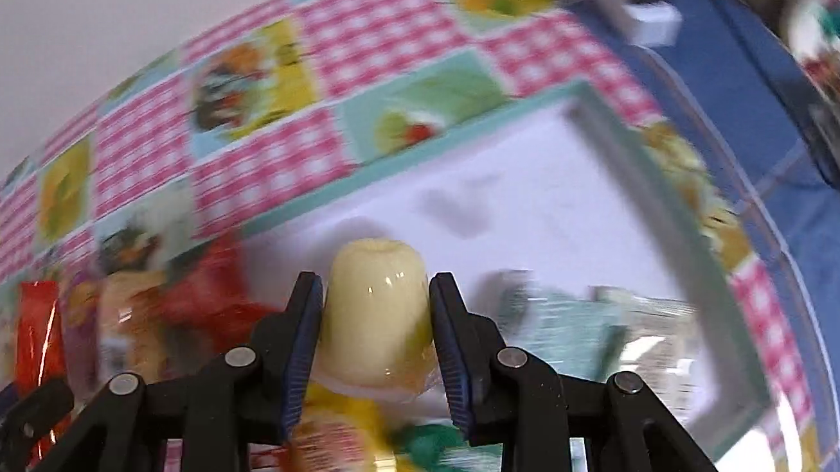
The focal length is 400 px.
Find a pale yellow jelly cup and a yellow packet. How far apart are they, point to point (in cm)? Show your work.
Pale yellow jelly cup: pixel (374, 324), depth ≈ 9.6 cm
Yellow packet: pixel (345, 453), depth ≈ 13.4 cm
Gap in the image plane ≈ 7.6 cm
Depth gap = 13.4 − 9.6 = 3.8 cm
Distance = √(gap in the image plane² + depth gap²) = √(7.6² + 3.8²) = 8.5 cm
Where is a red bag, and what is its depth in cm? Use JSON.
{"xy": [216, 298], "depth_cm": 18.0}
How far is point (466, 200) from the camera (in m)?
0.227
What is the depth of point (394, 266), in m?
0.102
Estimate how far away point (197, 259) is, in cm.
21.7
